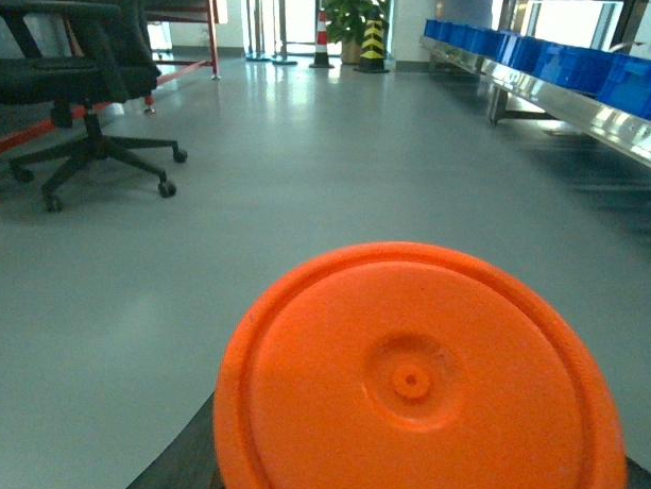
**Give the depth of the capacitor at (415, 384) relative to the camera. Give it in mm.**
66 millimeters

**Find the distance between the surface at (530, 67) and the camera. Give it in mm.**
1941 millimeters

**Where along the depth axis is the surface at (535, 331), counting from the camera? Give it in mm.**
66 millimeters

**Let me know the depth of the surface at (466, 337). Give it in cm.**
6.6 centimeters

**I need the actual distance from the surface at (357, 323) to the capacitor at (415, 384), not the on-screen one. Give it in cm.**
1.3 centimeters

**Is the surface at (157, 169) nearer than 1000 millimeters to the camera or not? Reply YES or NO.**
NO

